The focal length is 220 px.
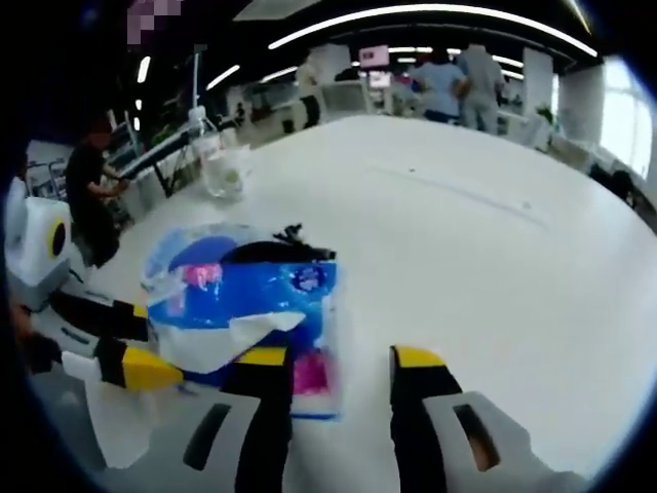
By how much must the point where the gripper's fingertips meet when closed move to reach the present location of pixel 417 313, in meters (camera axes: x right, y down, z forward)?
(0.046, -0.009, 0.020)

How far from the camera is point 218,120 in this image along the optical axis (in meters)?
0.566

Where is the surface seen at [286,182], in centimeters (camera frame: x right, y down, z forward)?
(-8.8, -11.6, 35.0)

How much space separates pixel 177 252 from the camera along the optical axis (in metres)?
0.231

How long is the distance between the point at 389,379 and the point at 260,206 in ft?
0.901

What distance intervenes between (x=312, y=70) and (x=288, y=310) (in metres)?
3.566

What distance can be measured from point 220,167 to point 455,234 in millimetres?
332

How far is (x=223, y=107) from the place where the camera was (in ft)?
12.037

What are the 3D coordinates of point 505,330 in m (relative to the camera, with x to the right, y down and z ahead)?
(0.126, 0.060, 0.121)

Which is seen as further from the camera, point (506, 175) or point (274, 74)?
point (274, 74)

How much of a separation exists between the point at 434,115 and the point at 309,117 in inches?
77.07

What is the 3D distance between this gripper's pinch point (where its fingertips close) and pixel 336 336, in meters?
0.021

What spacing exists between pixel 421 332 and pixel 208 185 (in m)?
0.408

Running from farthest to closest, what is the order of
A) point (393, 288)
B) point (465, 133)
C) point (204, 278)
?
point (465, 133) → point (393, 288) → point (204, 278)

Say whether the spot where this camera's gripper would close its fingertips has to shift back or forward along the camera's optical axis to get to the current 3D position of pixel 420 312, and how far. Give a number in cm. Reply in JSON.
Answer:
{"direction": "forward", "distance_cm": 2.1}

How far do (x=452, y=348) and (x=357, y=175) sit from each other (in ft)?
0.949

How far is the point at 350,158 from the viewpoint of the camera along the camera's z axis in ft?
1.314

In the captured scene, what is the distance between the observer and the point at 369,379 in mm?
118

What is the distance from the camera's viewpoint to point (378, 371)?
0.121 m

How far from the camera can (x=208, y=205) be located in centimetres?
33.9

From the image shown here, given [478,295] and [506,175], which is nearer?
[478,295]

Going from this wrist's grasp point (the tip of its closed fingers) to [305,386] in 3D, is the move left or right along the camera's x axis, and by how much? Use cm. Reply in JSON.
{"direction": "left", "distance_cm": 3.2}

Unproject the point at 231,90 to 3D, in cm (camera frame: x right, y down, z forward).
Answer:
(-243.9, -364.0, 350.9)

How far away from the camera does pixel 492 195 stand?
256 mm

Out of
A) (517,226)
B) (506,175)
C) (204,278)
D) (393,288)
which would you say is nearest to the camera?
(204,278)

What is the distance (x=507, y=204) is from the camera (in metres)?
0.236

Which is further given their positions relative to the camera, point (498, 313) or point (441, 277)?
point (441, 277)
